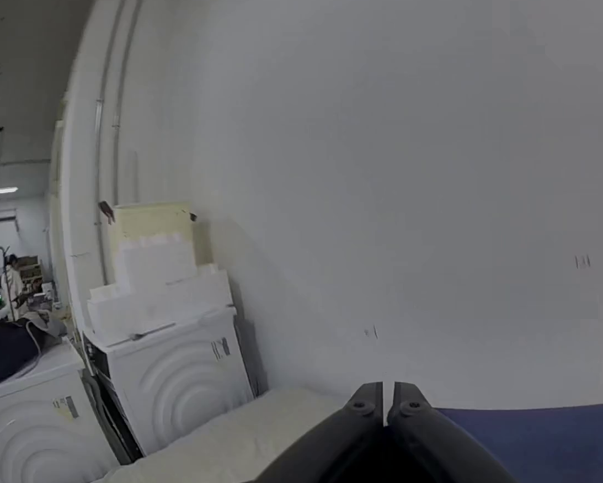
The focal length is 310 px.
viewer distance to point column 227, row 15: 138.9 centimetres
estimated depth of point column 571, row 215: 52.9 centimetres
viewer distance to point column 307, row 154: 107.0 centimetres
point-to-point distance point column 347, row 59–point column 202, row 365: 120.8 centimetres
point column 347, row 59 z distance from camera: 92.0 centimetres
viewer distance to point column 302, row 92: 106.3 centimetres
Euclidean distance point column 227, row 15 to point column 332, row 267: 142.8 centimetres
